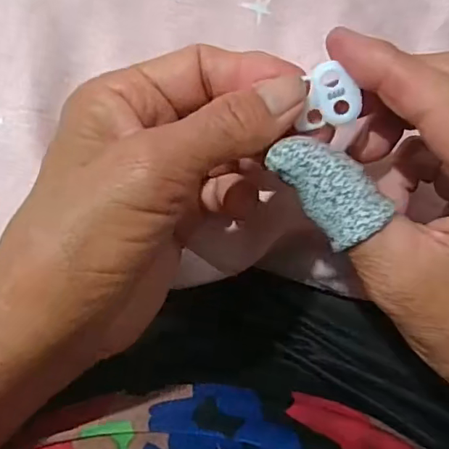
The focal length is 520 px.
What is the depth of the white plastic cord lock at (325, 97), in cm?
17.9
